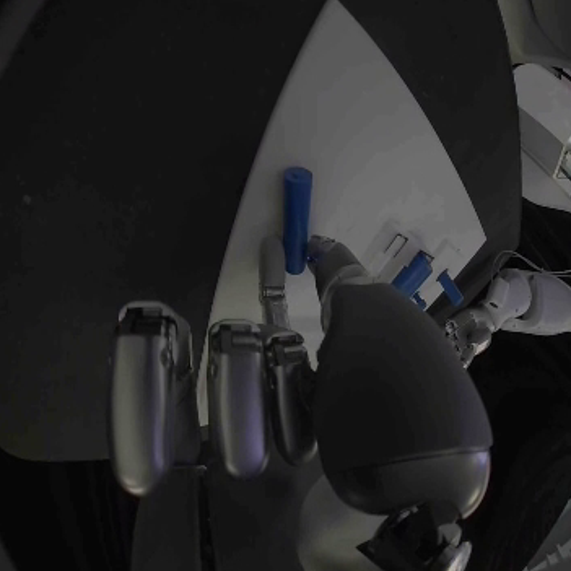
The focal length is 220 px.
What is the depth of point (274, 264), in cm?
12.5
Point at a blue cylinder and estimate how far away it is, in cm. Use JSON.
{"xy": [298, 181], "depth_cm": 9.8}
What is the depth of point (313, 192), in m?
0.119
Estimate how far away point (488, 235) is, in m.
0.314
